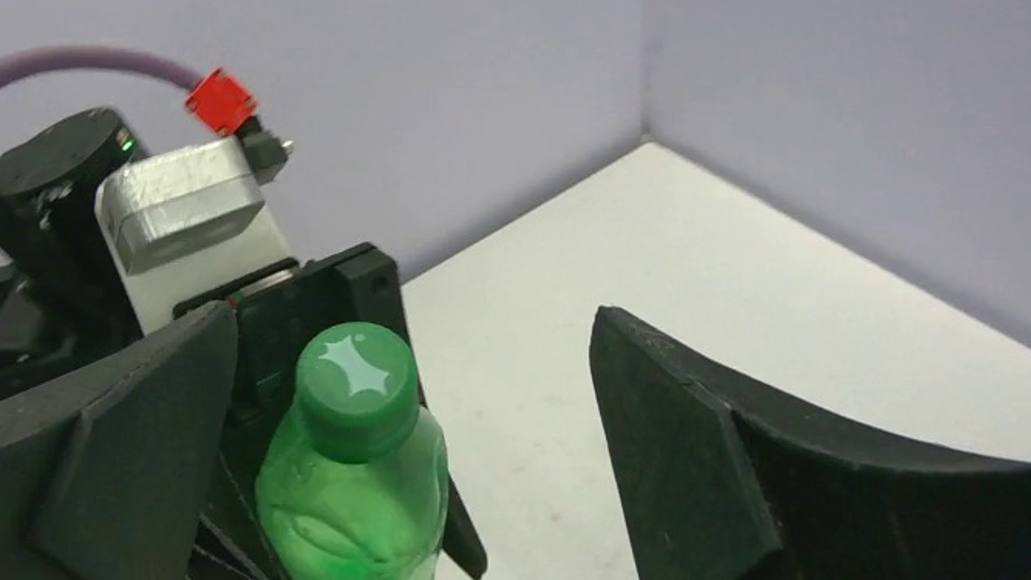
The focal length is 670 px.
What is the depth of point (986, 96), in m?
0.559
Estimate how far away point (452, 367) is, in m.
0.766
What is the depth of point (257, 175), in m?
0.221
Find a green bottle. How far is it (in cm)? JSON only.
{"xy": [354, 469], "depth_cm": 17.7}
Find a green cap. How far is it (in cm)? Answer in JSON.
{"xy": [359, 404], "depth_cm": 16.4}
